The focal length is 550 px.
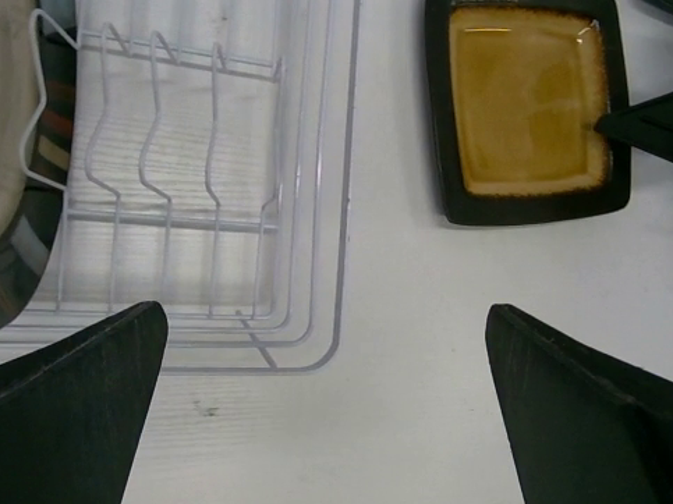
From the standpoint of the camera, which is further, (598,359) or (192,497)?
(192,497)

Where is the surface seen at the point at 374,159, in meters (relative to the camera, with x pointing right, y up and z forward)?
(0.029, 0.071, 0.419)

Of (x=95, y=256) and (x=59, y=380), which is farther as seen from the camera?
(x=95, y=256)

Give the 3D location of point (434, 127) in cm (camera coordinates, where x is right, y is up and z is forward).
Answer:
(7.5, 9.6, 41.6)

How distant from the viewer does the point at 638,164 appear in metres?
0.510

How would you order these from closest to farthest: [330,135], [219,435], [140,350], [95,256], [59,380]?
1. [59,380]
2. [140,350]
3. [95,256]
4. [219,435]
5. [330,135]

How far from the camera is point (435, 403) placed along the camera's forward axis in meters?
0.438

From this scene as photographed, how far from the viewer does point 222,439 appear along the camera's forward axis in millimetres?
382

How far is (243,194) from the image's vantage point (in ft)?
1.266

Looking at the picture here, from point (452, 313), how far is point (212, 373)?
0.636ft

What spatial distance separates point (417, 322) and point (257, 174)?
0.169m

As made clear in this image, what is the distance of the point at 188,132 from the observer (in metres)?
0.373

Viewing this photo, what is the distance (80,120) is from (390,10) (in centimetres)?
24.3

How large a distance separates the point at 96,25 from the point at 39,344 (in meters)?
0.207

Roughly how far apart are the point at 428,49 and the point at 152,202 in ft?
0.763

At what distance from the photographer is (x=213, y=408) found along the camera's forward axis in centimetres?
38.0

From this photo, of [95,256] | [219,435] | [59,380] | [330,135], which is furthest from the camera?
[330,135]

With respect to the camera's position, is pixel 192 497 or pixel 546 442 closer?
pixel 546 442

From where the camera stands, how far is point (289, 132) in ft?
1.302

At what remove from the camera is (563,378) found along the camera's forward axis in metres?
0.097

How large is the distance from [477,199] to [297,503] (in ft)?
0.877

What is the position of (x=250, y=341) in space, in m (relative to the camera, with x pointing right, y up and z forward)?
(-0.061, -0.064, 0.388)

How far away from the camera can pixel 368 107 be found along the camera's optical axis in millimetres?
417
